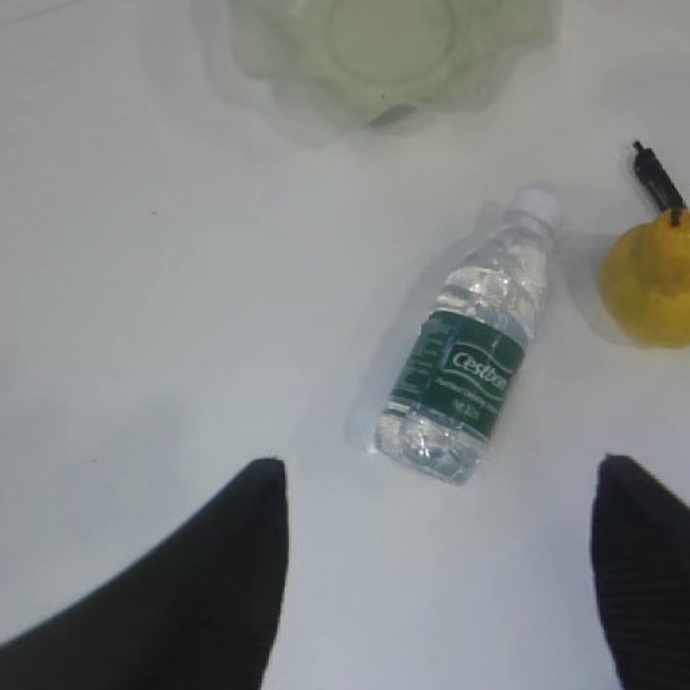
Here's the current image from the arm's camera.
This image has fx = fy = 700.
- am i left of the yellow pear
Reply YES or NO.
- YES
- Suppose you drive the end effector forward by 100mm. Would you still come up short of the bottle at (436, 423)? Reply YES or NO.
- YES
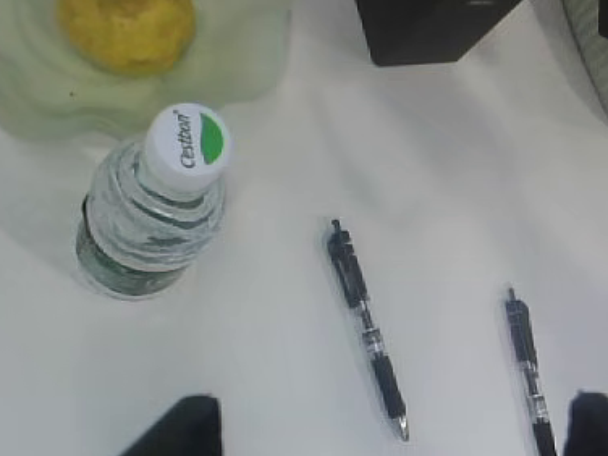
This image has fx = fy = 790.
- am i left of the bottle
Reply YES or NO.
- NO
- Suppose you drive the end effector forward by 100mm. Would you still come up short of the bottle? Reply YES or NO.
- YES
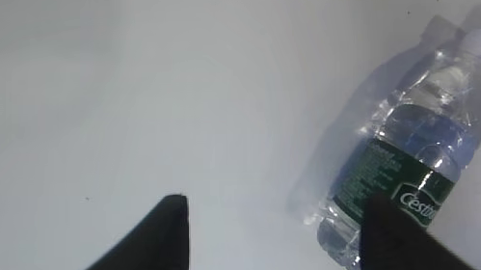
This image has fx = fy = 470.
- am i left of the bottle at (424, 132)
Reply YES or NO.
- YES
- Suppose you drive the end effector forward by 80mm. Would you still come up short of the bottle at (424, 132)? Reply YES or NO.
- YES
